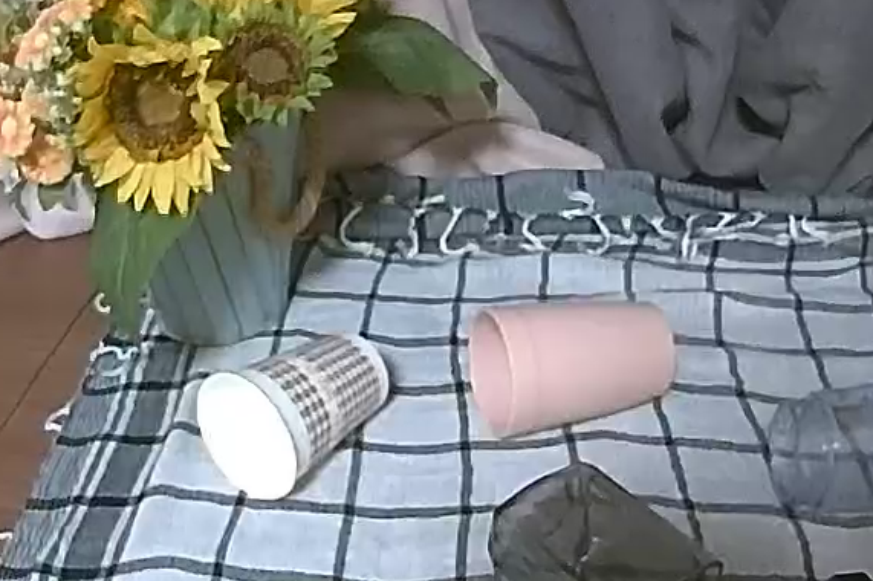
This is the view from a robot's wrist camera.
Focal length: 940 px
(1) Scanning the photo from left to right, which object comes up first: the pink cup near 584,357 or the patterned paper cup near 269,419?
[A] the pink cup
[B] the patterned paper cup
Solution: B
(2) Would taping a card over the left half of the image leave the patterned paper cup near 269,419 mostly uncovered?
[A] no
[B] yes
Solution: A
(3) If the pink cup near 584,357 were pushed directly away from the centre of the photo, which way would it move in the image, left or right?
[A] right
[B] left
Solution: A
